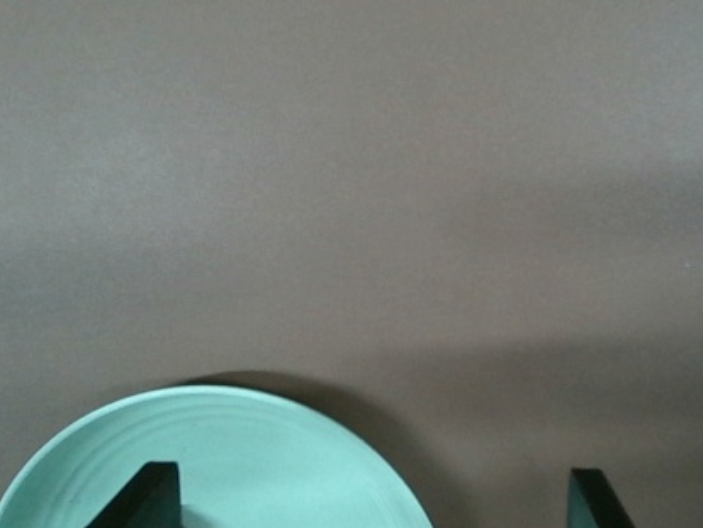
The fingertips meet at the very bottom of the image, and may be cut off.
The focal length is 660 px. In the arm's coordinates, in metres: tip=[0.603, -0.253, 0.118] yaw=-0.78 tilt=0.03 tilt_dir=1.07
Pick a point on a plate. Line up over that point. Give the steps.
Plate: pixel (345, 518)
Where the gripper would land: (395, 381)
Gap right in the image ≈ -0.022 m
Gap up in the image ≈ -0.059 m
Image right, in the arm's axes = (cos(yaw), sin(yaw)) = (cos(-0.78), sin(-0.78)) = (0.711, -0.703)
Image up, in the arm's axes = (-sin(yaw), cos(yaw)) = (0.703, 0.711)
Move = gap right · image right + gap up · image up = -0.022 · (0.711, -0.703) + (-0.059) · (0.703, 0.711) = (-0.057, -0.026) m
New position = tip + move = (0.603, -0.253) + (-0.057, -0.026) = (0.546, -0.279) m
Distance to move = √((-0.057)² + (-0.026)²) = 0.063 m
Lined up before moving (within 0.02 m)? 0.063 ≥ 0.02, so no
